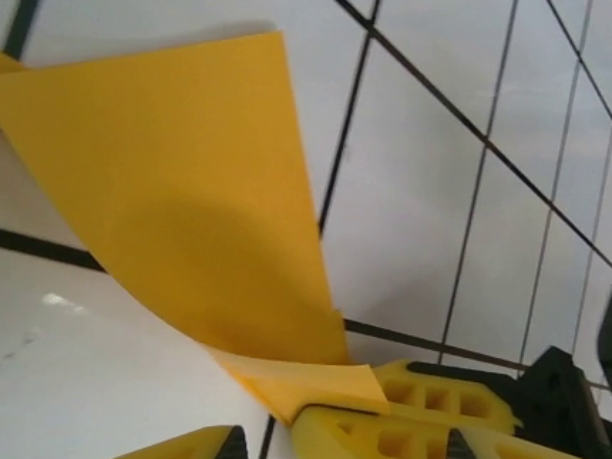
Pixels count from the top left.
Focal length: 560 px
Along the camera's viewing axis, the spot at (158,324) is 14.3 cm out.
The actual distance between the spot at (513,64) and the spot at (158,324) is close to 22.4 cm.
The distance from the camera to the spot at (118,326) is 13.5 cm.
In this photo, of the spot at (211,456) and the spot at (238,314), the more distant one is the spot at (238,314).
The depth of the spot at (571,242) is 37.3 cm.
The 3D distance between the spot at (238,314) and the spot at (571,242) comes to 29.2 cm.
Looking through the camera, the spot at (299,20) is about 17.0 cm away.
The distance separating the spot at (299,20) and the spot at (211,456) is roughly 13.2 cm.
